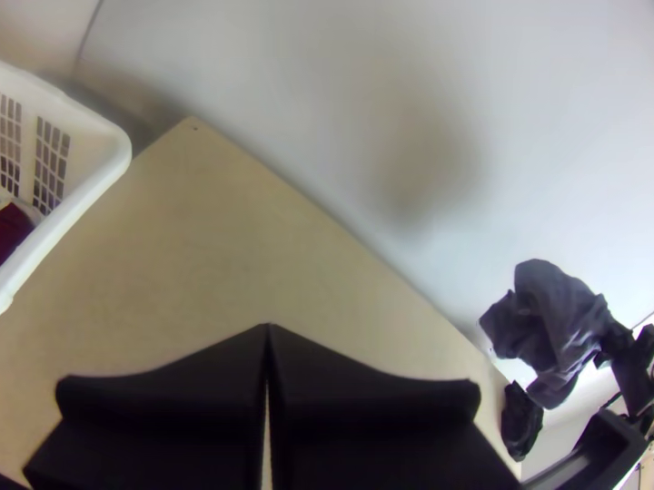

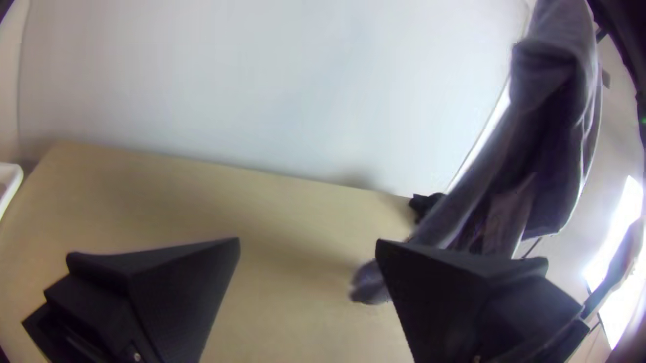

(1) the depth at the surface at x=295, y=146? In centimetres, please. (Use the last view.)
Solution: 66.0 centimeters
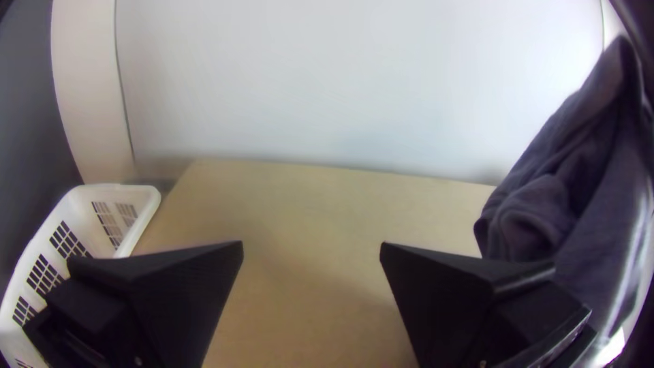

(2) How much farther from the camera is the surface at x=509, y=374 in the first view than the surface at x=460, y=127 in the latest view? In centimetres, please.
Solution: 47.5 centimeters
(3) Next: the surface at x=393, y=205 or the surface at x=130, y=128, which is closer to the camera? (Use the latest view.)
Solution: The surface at x=393, y=205
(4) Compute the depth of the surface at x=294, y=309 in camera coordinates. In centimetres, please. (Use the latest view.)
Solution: 25.9 centimeters
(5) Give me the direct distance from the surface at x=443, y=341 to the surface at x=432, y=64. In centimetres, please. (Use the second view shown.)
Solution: 80.3 centimeters
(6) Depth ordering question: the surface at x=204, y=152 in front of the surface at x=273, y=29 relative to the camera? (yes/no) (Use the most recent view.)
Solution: No
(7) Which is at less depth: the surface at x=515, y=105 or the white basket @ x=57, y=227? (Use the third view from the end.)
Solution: The white basket @ x=57, y=227
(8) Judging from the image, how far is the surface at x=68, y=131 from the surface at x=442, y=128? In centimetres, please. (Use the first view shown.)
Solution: 57.7 centimeters
